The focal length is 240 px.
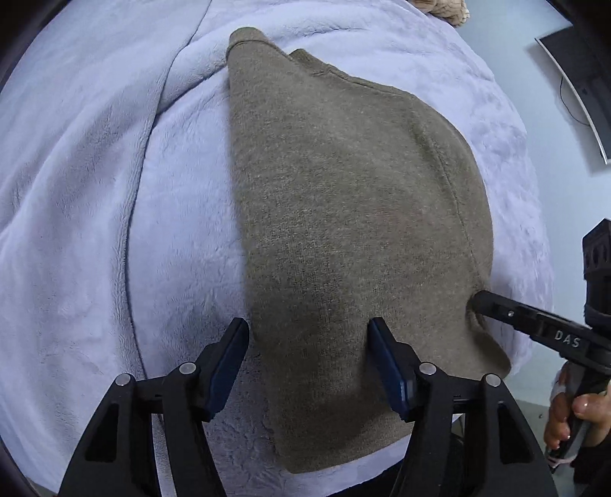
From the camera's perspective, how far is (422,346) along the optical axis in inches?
5.26

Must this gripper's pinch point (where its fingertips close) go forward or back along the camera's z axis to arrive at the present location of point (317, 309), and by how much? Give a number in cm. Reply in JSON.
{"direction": "back", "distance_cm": 2.3}

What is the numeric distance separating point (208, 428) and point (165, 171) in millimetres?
165

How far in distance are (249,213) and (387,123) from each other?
0.417 ft

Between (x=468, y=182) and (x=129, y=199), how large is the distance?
0.845 feet

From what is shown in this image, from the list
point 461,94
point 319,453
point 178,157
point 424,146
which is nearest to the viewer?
point 319,453

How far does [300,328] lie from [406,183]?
111mm

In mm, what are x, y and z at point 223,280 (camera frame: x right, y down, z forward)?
(-49, 12, 131)

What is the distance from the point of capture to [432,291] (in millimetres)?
140

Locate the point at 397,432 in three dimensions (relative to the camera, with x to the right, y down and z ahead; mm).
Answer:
(59, 114, 116)

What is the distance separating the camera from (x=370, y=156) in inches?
5.26

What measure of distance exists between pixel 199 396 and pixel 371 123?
186mm

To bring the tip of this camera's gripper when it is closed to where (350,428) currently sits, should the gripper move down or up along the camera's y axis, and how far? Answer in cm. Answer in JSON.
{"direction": "down", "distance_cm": 6.1}

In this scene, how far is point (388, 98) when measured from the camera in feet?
0.508

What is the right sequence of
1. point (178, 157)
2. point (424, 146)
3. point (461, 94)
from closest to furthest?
point (178, 157)
point (424, 146)
point (461, 94)

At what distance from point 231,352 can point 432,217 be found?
145mm

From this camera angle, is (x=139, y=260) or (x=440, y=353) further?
(x=440, y=353)

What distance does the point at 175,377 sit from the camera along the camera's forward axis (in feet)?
0.207

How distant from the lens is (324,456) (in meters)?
0.103

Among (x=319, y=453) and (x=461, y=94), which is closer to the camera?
(x=319, y=453)

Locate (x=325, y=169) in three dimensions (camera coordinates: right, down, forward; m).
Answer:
(0.010, -0.047, 0.119)

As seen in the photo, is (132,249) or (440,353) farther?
(440,353)

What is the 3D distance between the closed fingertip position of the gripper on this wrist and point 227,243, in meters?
0.065

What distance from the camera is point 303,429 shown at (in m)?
0.102

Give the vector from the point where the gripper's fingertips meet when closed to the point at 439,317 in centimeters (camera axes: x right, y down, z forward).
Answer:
(9.3, 0.6, 1.3)

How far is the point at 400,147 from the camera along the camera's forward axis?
0.149 m

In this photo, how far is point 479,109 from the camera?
0.885ft
